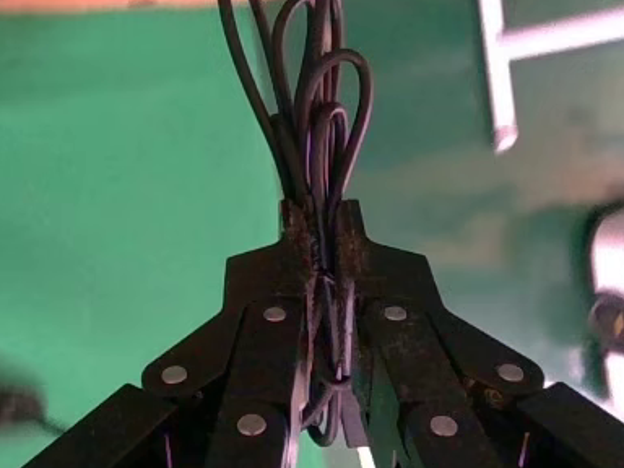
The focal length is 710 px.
Between pixel <225, 366> and pixel <501, 15>, the one lying at greater depth is pixel <501, 15>.
Comparing pixel <449, 62> with pixel <415, 397>, the object at greater depth is pixel <449, 62>.
Pixel <501, 15> and pixel <160, 114> sit about 46.6 centimetres from each other.
